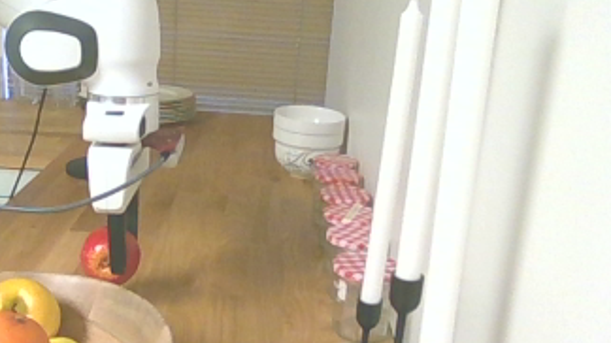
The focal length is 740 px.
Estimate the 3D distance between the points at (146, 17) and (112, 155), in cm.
16.1
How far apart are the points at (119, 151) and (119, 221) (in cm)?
10.6
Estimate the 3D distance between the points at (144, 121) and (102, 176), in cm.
8.1
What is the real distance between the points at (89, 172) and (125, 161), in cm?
4.2
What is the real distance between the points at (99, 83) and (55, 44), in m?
0.066
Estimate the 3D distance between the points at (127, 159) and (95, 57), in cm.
12.2
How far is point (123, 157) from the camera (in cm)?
81.8
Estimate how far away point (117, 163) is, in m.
0.818
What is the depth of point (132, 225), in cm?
96.9
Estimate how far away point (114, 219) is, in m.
0.889
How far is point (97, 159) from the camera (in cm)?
82.0
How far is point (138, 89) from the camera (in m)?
0.853
